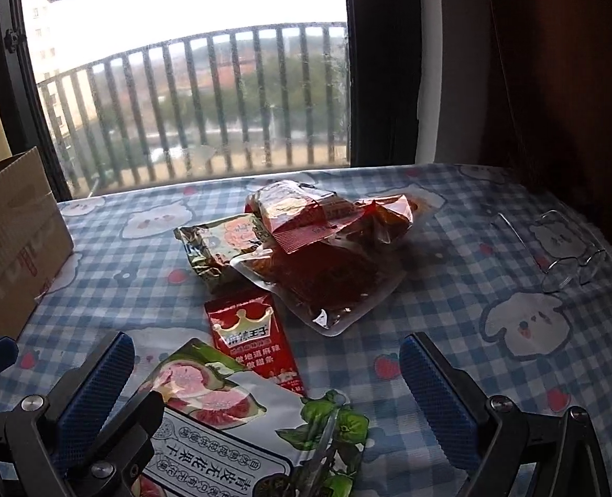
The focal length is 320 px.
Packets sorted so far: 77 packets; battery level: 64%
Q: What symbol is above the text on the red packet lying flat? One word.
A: Crown
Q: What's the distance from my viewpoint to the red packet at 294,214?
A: 28.8 cm.
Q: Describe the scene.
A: Several snack packets lie on a cloth-covered table in front of a window with a railing outside. A cardboard box is at the left and a pair of glasses rests at the right. Two gripper fingers reach in from the bottom.
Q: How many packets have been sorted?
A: 77 packets have been sorted so far.
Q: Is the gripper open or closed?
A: The gripper is open.
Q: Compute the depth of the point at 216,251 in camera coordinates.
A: 30.1 cm.
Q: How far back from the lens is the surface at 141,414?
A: 8.6 cm.
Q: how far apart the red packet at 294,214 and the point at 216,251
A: 8.4 cm.
